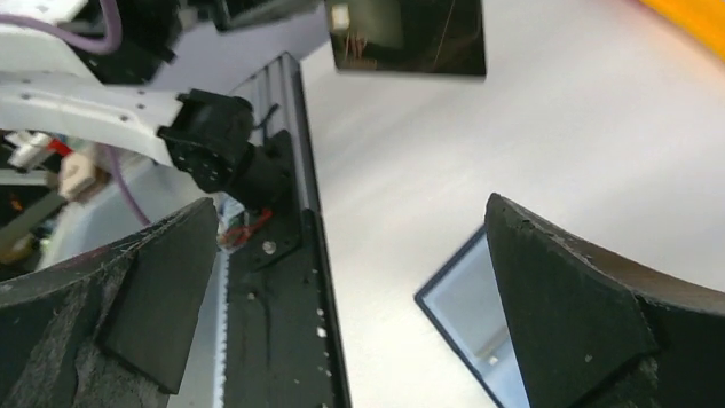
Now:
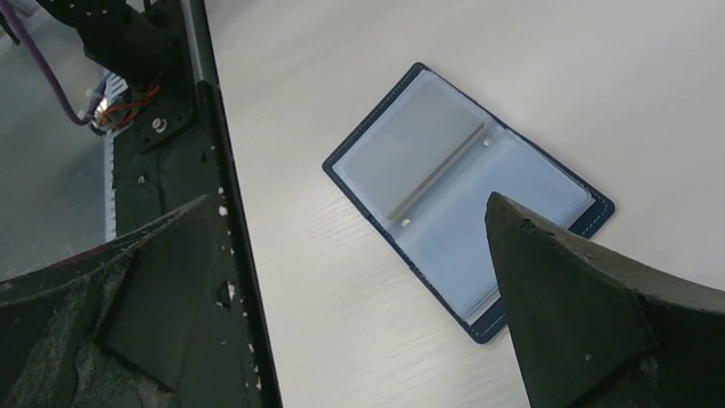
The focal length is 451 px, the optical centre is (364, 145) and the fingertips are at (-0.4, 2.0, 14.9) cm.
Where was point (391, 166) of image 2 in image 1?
[478, 303]
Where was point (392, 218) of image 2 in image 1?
[480, 354]
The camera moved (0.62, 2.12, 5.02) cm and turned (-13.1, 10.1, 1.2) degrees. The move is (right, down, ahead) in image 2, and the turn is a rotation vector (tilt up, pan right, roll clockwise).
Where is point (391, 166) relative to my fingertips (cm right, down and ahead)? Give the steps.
Same point in image 1: (478, 303)
Lens distortion: small
With the camera's turn undone = (478, 303) rotated by (13.1, -10.1, -1.2) degrees = (394, 190)
Disparity in y = 190 − 166 = 24 px
Pixels from centre = 190 − 145 = 45 px
Depth = (focal length × move down − pixels from centre × move ahead) ÷ disparity = (451 × 2.12 − 45 × 5.02) ÷ 24 = (956.12 − 225.9) ÷ 24 = 730.22 ÷ 24 = 30.4 cm
Right of the camera = (x − centre x) × depth ÷ focal length = (391 − 364) × 30.4 ÷ 451 = 1.8 cm
Down from the camera = (y − centre y) × depth ÷ focal length = (166 − 145) × 30.4 ÷ 451 = 1.4 cm
Offset = (right, down, depth) − fingertips = (1.8, 1.4, 30.4) − (-0.4, 2.0, 14.9) = (2.2, -0.6, 15.5) cm
Is that point where the fingertips would close? no
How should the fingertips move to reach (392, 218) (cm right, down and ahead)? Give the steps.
Same point in image 1: (480, 354)
Lens distortion: small, but the shift is too small to rely on once the turn is undone
Depth by eye ≈ 28.0 cm
Right of the camera = (x − centre x) × depth ÷ focal length = (392 − 364) × 28.0 ÷ 451 = 1.7 cm
Down from the camera = (y − centre y) × depth ÷ focal length = (218 − 145) × 28.0 ÷ 451 = 4.5 cm
Offset = (right, down, depth) − fingertips = (1.7, 4.5, 28.0) − (-0.4, 2.0, 14.9) = (2.1, 2.5, 13.1) cm
Is that point where the fingertips would close? no
